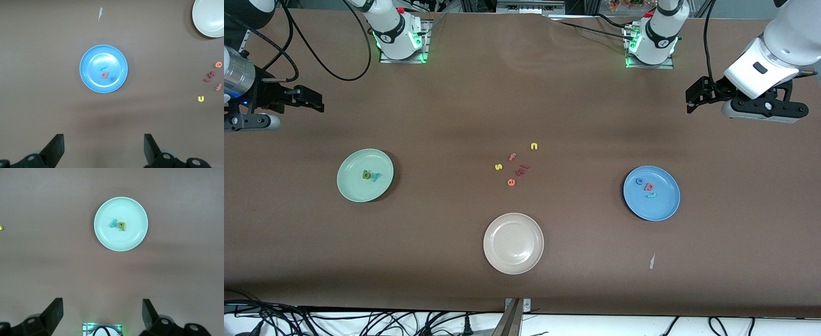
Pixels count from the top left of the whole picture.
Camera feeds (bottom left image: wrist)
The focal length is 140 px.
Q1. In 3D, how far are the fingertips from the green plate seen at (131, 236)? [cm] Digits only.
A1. 39.6

